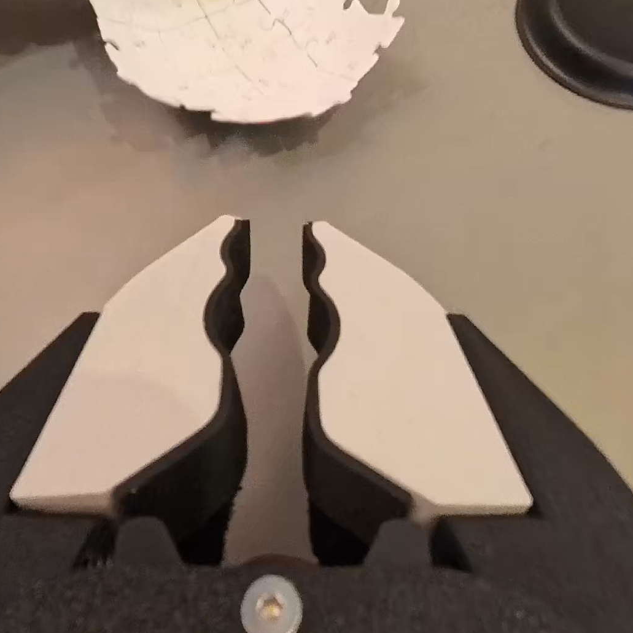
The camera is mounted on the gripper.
Q1. Tell me the distance from the viewpoint to the spot at column 328, row 467.
A. 7.3 centimeters
B. 4.5 centimeters
C. 11.9 centimeters
D. 2.8 centimeters
A1. A

Q2. Tell me the distance from the viewpoint to the spot at column 562, row 369.
A. 48.3 centimeters
B. 17.5 centimeters
C. 29.1 centimeters
A2. B

Q3. Tell me the distance from the viewpoint to the spot at column 0, row 498.
A. 6.2 centimeters
B. 3.3 centimeters
A3. A

